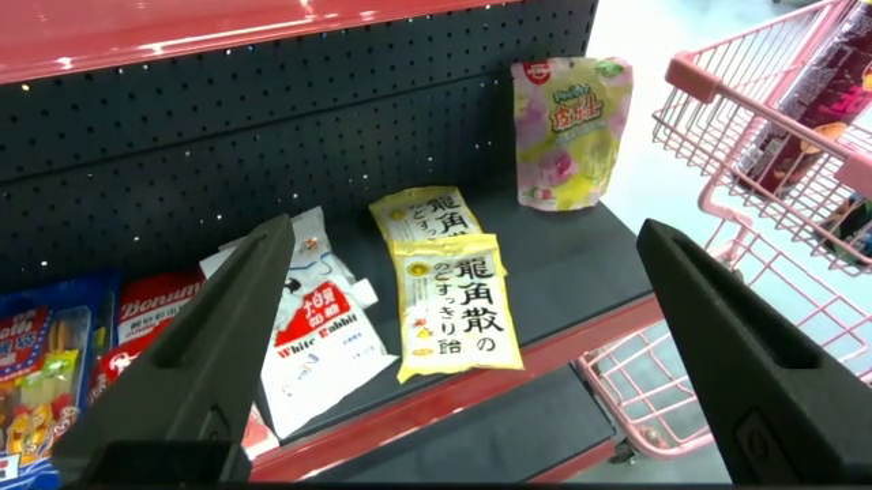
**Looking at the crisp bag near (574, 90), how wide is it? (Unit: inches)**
6.1in

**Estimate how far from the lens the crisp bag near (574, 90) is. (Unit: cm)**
58.3cm

